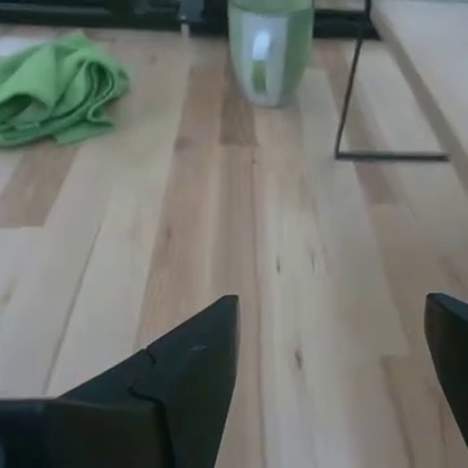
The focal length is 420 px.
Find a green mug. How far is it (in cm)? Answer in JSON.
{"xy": [272, 24], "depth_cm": 40.1}
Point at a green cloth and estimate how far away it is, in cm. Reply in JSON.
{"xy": [50, 85], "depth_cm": 40.2}
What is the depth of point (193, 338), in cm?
7.9
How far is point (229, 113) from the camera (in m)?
0.47
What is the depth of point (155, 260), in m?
0.32
